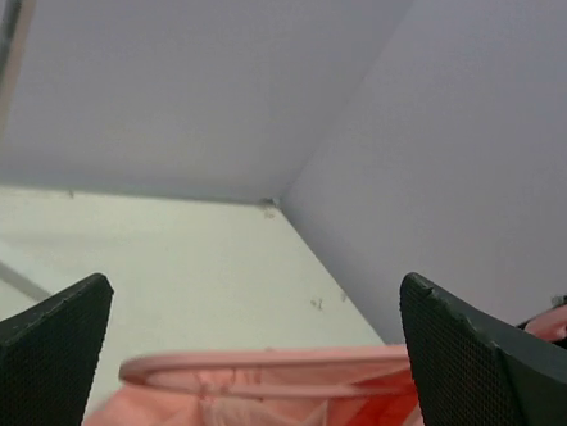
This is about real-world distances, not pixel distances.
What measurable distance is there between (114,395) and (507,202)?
0.637 metres

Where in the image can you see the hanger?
(270, 370)

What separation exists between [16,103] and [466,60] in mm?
699

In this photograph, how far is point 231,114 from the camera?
2.832 ft

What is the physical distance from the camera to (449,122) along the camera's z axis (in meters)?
0.867

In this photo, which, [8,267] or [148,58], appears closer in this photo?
[8,267]

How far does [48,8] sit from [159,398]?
46.4 cm

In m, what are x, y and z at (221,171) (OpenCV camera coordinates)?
(-0.117, -0.078, 0.941)

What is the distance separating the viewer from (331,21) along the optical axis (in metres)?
0.847

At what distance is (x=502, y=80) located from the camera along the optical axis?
0.813 meters

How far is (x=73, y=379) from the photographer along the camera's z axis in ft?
0.402

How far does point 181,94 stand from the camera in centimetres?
77.7

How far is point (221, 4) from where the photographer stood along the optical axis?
0.713 metres

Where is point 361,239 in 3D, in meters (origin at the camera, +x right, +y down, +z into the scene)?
(0.149, 0.051, 0.968)

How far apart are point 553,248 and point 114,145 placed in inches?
26.79

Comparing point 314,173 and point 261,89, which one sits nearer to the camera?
point 261,89

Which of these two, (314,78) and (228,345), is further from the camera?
(314,78)

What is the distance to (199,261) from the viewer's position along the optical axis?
0.767m
